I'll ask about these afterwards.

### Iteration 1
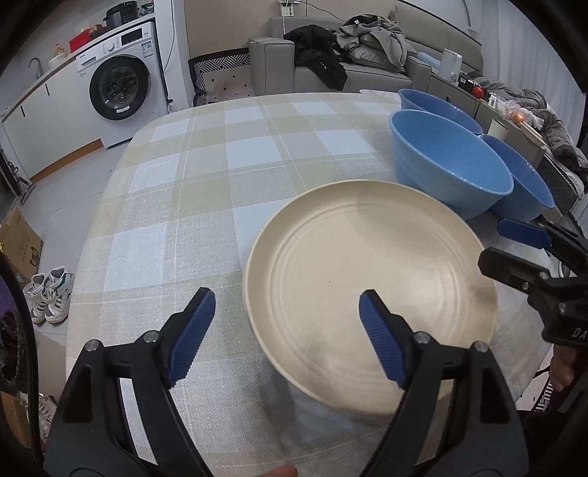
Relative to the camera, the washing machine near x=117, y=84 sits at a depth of 1250 mm.
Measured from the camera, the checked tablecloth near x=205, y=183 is 315 mm away.

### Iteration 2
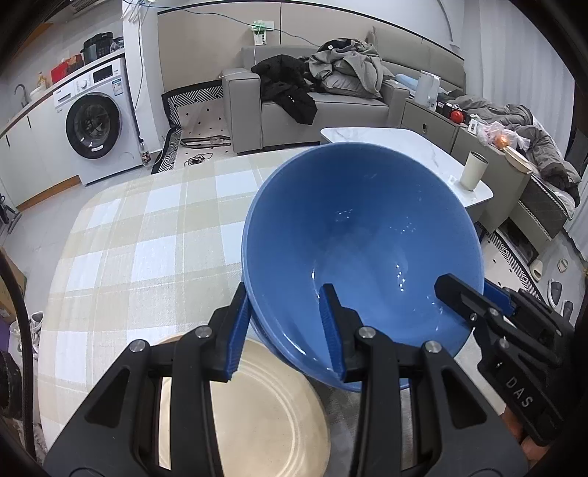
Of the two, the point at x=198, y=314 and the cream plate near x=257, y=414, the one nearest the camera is the cream plate near x=257, y=414.
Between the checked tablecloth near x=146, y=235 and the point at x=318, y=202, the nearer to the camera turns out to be the point at x=318, y=202.
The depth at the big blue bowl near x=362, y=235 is 213 mm.
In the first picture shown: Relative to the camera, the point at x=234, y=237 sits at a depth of 254 mm.
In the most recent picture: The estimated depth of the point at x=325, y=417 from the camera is 188 mm.
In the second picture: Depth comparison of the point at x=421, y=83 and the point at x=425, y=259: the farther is the point at x=421, y=83.
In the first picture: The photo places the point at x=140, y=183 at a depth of 324 mm.
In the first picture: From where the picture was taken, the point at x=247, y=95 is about 2076 mm away.
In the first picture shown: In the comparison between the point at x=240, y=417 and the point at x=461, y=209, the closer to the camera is the point at x=240, y=417.
